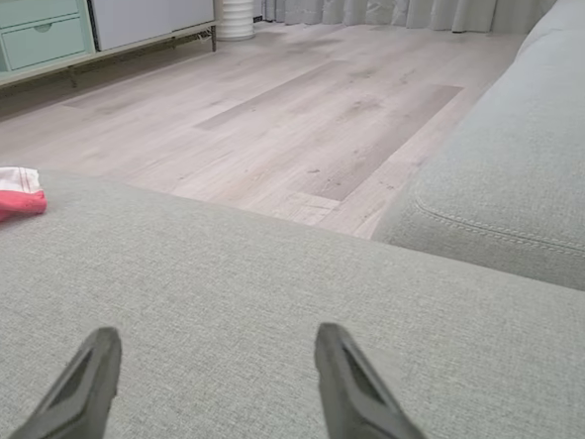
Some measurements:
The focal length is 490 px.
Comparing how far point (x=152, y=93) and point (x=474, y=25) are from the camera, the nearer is point (x=152, y=93).
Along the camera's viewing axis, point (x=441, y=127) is 1.80 m out.
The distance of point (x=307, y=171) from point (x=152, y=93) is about 1.13 m.
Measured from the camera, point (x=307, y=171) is 1.47 m away.
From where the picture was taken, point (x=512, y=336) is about 0.29 m away.
